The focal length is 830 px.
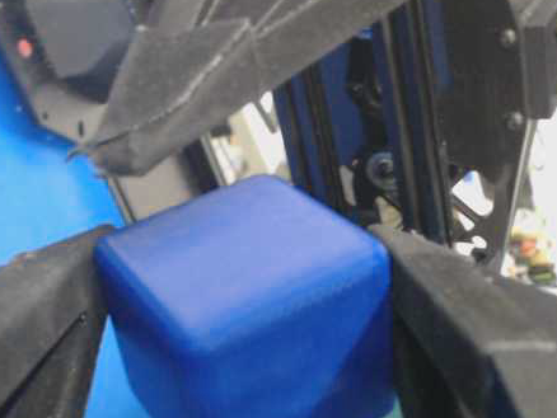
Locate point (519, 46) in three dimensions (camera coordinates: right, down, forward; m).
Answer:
(0.071, -0.048, 0.248)

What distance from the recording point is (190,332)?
0.131 meters

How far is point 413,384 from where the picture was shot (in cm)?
13.3

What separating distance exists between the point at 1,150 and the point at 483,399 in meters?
0.475

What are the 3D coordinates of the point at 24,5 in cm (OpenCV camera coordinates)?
(-16.6, -13.4, 53.8)

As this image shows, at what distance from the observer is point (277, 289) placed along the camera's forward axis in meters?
0.138

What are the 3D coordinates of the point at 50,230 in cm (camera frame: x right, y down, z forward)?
(-15.4, 1.5, 55.2)

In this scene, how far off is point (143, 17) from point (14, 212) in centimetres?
15.2

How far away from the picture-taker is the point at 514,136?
258 mm

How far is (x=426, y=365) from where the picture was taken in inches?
5.07

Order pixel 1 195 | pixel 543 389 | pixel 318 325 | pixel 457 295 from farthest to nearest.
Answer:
1. pixel 1 195
2. pixel 318 325
3. pixel 457 295
4. pixel 543 389

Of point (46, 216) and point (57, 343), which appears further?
point (46, 216)

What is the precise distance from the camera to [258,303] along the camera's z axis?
0.135 metres

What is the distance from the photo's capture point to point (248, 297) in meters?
0.137

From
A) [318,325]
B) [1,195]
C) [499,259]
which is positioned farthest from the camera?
[1,195]

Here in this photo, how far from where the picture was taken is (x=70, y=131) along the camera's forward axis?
0.565 meters

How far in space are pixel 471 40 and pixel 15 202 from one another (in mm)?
359

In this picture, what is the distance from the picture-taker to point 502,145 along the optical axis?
260 millimetres

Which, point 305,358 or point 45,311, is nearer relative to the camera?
point 45,311

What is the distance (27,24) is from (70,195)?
0.119 meters

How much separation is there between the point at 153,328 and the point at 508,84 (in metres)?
0.158

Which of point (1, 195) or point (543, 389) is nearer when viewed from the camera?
point (543, 389)
